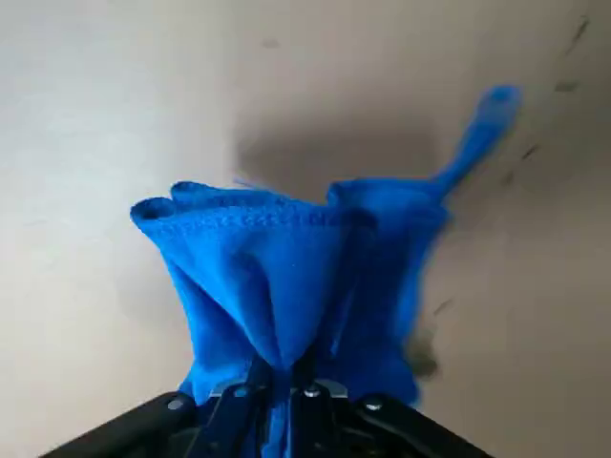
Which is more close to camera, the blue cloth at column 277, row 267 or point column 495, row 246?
The blue cloth at column 277, row 267
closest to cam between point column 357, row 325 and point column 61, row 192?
Point column 357, row 325
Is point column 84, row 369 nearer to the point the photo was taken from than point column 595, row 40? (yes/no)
No
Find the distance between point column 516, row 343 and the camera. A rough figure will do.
213 mm
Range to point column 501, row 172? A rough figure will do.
168 mm
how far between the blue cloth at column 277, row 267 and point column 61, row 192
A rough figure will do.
136 mm
